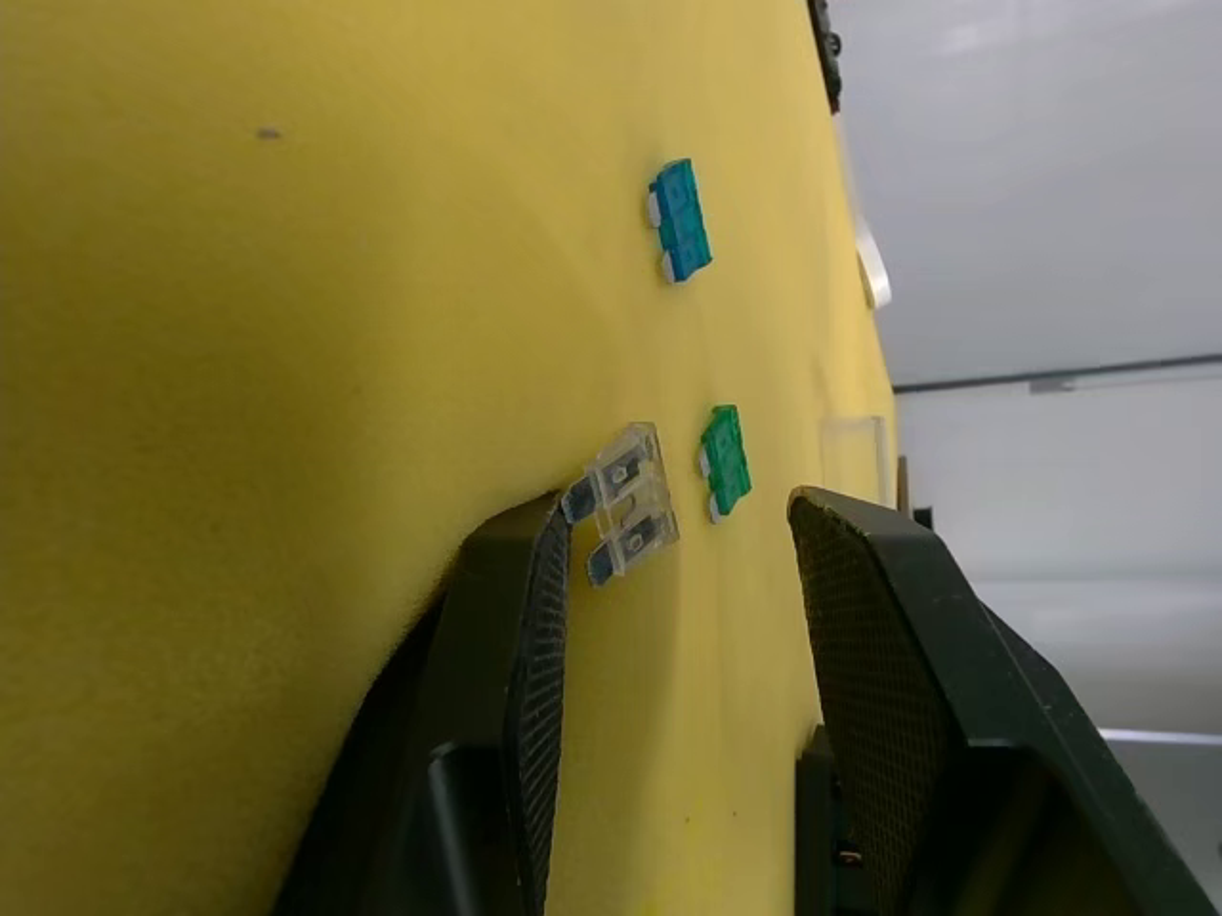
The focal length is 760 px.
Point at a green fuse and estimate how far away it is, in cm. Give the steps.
Position in the image: (722, 460)
Opposite edges: (713, 408), (733, 507)
Size in pixels = √((733 - 713)² + (507 - 408)²) = 101 px
True size ≈ 2.0 cm
Distance = focal length × true size / size in pixels = 760 × 2.0 / 101 = 15.0 cm
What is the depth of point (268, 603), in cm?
5.6
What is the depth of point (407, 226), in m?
0.07
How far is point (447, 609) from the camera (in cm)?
6.6
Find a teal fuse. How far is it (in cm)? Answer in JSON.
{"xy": [676, 218], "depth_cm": 13.2}
